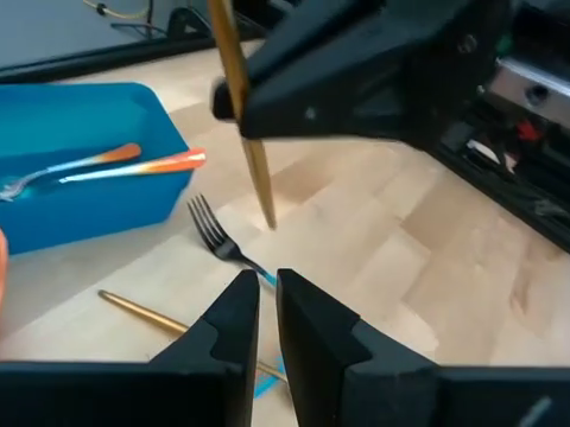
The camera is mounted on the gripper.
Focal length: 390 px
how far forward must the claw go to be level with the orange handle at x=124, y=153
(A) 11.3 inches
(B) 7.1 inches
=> A
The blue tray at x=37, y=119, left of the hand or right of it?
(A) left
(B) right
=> A
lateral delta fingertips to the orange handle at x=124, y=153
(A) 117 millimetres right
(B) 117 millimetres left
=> B
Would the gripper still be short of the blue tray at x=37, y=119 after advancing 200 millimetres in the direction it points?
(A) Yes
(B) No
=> A
